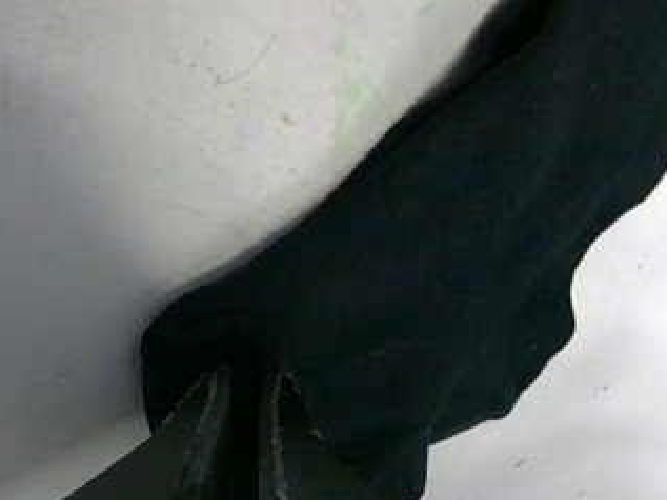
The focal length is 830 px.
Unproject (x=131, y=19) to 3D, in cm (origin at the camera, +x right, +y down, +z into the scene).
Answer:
(-2.7, -3.1, 11.1)

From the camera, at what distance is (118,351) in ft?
0.456

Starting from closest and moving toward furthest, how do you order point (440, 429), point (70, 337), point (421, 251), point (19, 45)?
point (19, 45)
point (70, 337)
point (421, 251)
point (440, 429)

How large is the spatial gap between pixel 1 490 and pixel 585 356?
188 millimetres

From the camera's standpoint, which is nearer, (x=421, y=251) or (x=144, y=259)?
(x=144, y=259)

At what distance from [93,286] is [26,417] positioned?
0.085 ft

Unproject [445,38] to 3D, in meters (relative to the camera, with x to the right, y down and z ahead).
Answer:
(0.020, -0.038, 0.152)

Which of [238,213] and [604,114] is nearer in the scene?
[238,213]

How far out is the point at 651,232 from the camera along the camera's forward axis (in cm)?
24.8

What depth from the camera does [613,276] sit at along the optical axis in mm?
247

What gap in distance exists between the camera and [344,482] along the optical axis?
0.303ft

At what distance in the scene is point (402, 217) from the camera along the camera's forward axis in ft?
0.528

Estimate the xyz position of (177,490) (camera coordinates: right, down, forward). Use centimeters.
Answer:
(-1.7, 2.6, 8.8)

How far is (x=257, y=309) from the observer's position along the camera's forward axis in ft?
0.496

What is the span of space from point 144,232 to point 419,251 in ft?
0.200

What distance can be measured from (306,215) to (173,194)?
0.030m

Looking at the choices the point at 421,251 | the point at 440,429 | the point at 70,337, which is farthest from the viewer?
the point at 440,429

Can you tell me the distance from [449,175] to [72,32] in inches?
3.16

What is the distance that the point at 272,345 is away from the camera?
157 mm

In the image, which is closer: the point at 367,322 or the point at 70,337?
the point at 70,337

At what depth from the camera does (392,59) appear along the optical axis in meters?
0.146

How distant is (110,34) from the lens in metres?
0.110

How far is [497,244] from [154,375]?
0.080 metres
